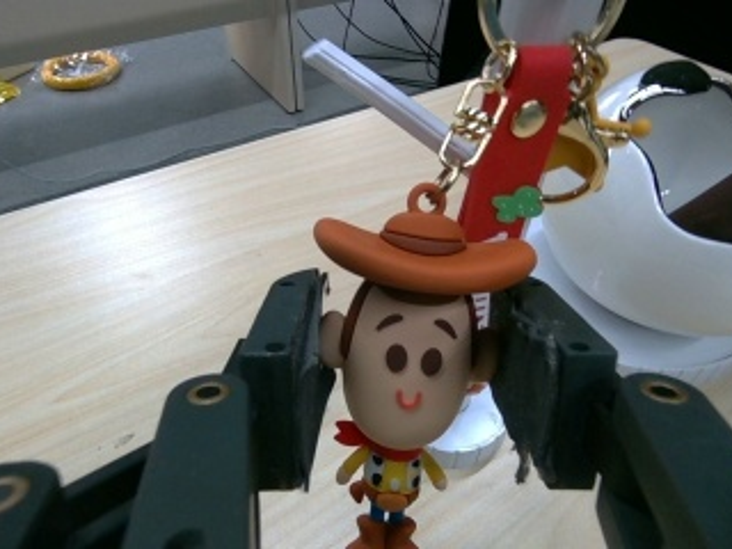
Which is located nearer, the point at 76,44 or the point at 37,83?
the point at 76,44

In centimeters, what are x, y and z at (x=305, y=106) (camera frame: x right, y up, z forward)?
(-22.0, 61.1, 180.3)

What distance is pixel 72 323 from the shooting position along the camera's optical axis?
0.265 m

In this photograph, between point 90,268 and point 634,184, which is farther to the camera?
point 90,268

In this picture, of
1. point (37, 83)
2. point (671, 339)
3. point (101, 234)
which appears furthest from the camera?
point (37, 83)

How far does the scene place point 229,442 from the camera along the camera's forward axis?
0.195ft

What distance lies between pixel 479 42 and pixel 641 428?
152.7cm

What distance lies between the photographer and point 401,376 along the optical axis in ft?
0.262

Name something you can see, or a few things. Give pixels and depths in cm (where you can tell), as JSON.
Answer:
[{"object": "cowboy figure keychain", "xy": [408, 367], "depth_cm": 8.0}, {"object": "red strap", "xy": [511, 147]}]

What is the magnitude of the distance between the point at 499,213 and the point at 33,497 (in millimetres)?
125

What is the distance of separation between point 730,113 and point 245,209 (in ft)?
0.922

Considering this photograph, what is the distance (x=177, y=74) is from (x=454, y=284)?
2212 mm

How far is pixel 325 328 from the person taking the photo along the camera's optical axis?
91 millimetres

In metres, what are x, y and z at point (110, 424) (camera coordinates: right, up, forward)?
(-0.116, -0.068, 0.225)

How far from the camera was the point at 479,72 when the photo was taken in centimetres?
148.5

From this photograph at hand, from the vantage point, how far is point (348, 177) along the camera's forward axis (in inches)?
14.25

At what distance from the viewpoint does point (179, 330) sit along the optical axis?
262mm

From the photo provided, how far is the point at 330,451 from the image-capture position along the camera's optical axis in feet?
0.715
